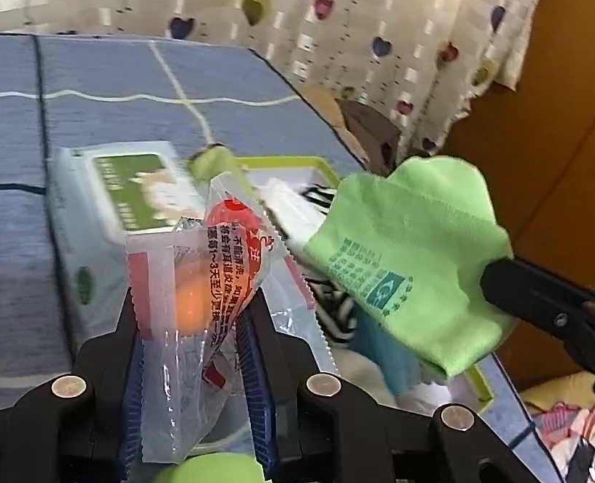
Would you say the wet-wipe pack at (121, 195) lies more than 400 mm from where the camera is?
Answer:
No.
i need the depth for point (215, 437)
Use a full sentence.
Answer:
From the lens, point (215, 437) is about 189 mm away.
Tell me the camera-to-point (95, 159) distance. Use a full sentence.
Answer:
Seen from the camera, point (95, 159) lies at a depth of 270 mm.
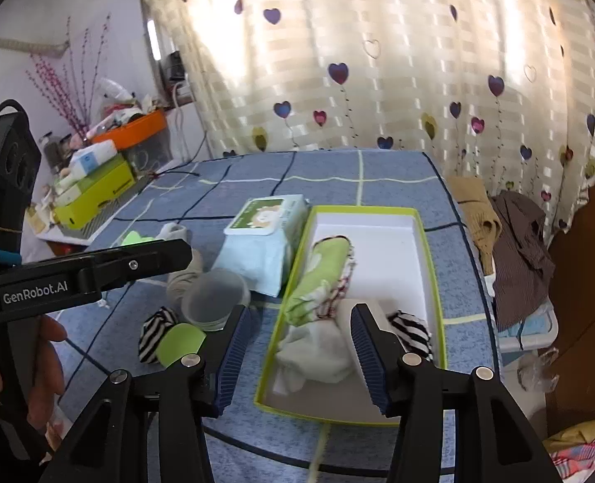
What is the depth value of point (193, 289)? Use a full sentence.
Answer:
Point (193, 289) appears at a camera distance of 248 mm.
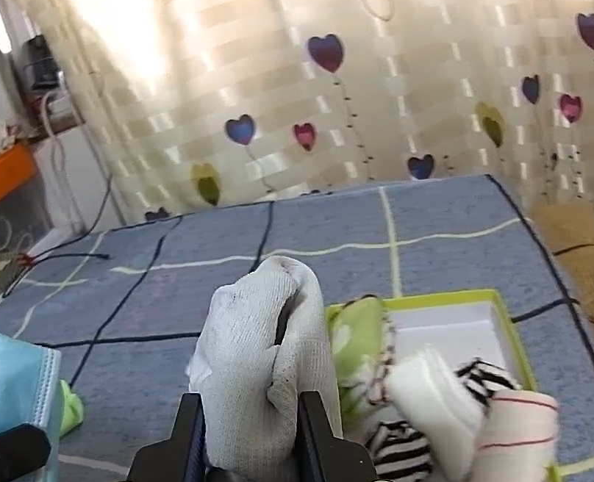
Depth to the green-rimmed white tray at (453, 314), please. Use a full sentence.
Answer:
From the viewpoint of this photo, the green-rimmed white tray at (453, 314) is 380 mm away.
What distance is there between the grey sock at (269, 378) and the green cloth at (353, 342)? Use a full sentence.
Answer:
The green cloth at (353, 342) lies at a distance from the grey sock at (269, 378) of about 215 mm.
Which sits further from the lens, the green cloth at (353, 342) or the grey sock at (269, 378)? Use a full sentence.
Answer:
Measured from the camera, the farther of the grey sock at (269, 378) and the green cloth at (353, 342) is the green cloth.
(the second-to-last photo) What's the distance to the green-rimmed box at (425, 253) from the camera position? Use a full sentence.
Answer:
Measured from the camera, the green-rimmed box at (425, 253) is 282 mm away.
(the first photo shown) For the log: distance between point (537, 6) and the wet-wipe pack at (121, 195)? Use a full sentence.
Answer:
A string stretched from point (537, 6) to the wet-wipe pack at (121, 195) would measure 1047 mm.
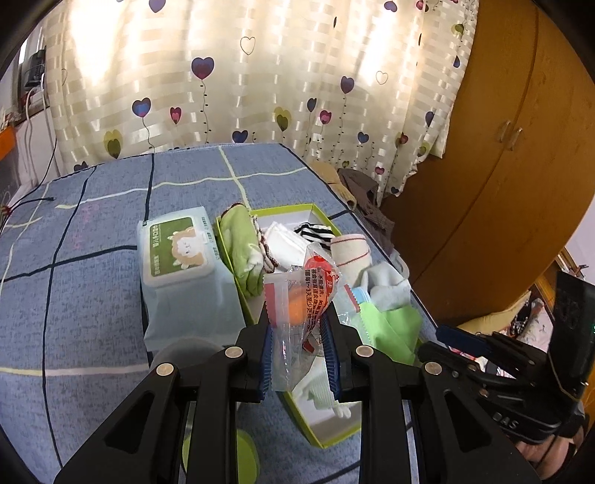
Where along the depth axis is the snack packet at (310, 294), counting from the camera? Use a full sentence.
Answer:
The camera sees the snack packet at (310, 294) at a depth of 103 mm.
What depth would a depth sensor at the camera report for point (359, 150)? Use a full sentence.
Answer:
Seen from the camera, point (359, 150) lies at a depth of 840 mm.
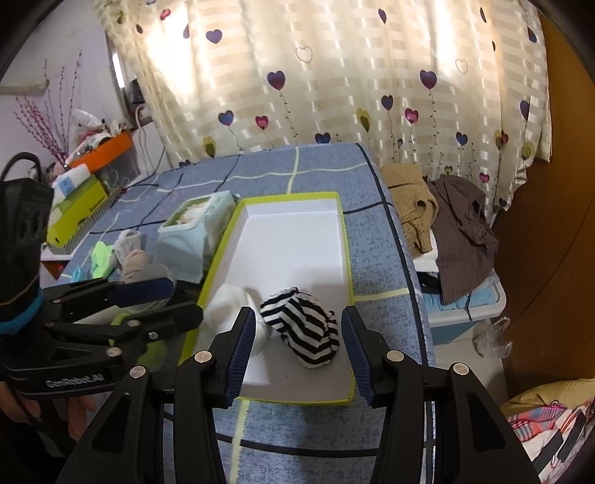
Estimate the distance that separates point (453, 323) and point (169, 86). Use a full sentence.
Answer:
The segment joining point (453, 323) and point (169, 86) has a length of 1122 mm.
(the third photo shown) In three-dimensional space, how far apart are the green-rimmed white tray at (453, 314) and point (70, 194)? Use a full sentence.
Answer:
Taking depth into account, the green-rimmed white tray at (453, 314) and point (70, 194) are 816 mm apart.
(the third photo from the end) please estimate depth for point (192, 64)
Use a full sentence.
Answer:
Point (192, 64) appears at a camera distance of 647 mm.
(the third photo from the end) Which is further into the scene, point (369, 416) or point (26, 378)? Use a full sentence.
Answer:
Of point (369, 416) and point (26, 378), the one sitting further away is point (369, 416).
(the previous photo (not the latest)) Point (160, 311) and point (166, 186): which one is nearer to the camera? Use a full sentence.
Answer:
For point (160, 311) versus point (166, 186), closer to the camera is point (160, 311).
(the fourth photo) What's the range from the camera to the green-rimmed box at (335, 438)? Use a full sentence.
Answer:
The green-rimmed box at (335, 438) sits 140 mm from the camera.
